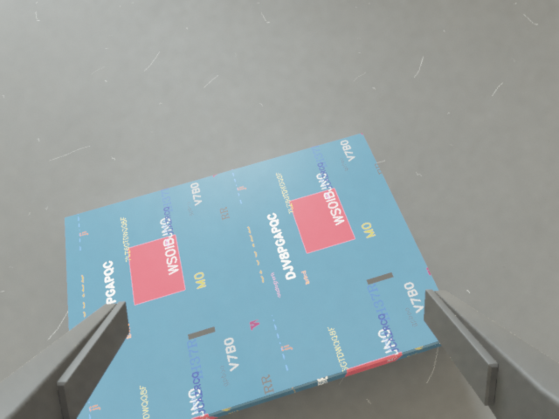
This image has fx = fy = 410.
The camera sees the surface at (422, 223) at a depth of 26 cm.
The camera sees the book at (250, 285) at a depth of 23 cm.
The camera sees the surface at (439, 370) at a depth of 22 cm.
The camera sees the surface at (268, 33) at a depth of 35 cm.
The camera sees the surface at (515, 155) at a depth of 28 cm.
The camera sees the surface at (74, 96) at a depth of 34 cm.
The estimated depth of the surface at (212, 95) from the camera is 32 cm.
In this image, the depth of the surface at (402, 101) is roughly 31 cm.
